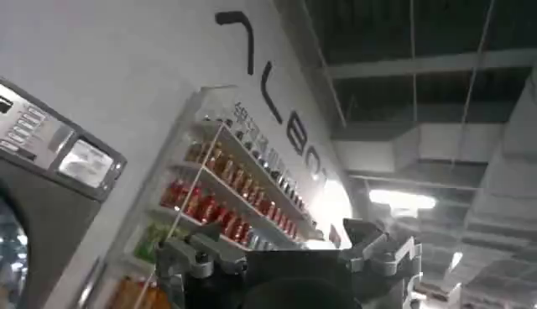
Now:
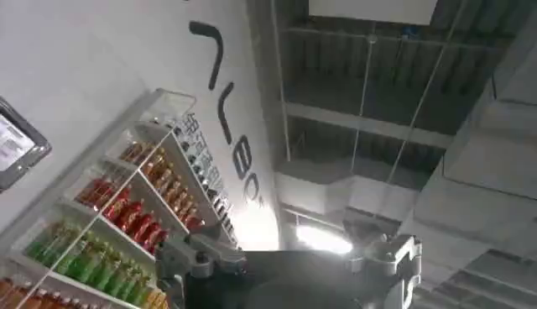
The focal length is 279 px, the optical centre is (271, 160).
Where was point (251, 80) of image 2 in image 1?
[287, 54]
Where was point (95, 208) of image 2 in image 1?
[176, 208]
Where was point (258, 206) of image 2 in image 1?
[324, 177]
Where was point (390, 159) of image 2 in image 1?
[460, 96]
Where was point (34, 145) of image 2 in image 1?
[113, 162]
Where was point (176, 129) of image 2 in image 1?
[228, 121]
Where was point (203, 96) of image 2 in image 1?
[245, 83]
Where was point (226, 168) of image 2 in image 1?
[283, 147]
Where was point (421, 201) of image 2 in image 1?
[509, 134]
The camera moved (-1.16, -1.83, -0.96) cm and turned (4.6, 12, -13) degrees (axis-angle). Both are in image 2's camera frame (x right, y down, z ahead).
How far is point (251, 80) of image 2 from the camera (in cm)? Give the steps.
Match in image 1: (287, 54)
Lens distortion: small
Corrected for the turn = (287, 54) rotated by (-4.6, -12, 13) degrees = (250, 78)
Parallax in y = 78 − 80 = -2 px, too small to triangulate
Depth ≈ 329.5 cm
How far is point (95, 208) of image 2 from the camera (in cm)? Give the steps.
Match in image 1: (176, 208)
Lens distortion: small
Corrected for the turn = (176, 208) rotated by (-4.6, -12, 13) degrees = (90, 205)
Parallax in x = 90 − 95 = -5 px, too small to triangulate
Depth ≈ 145.8 cm
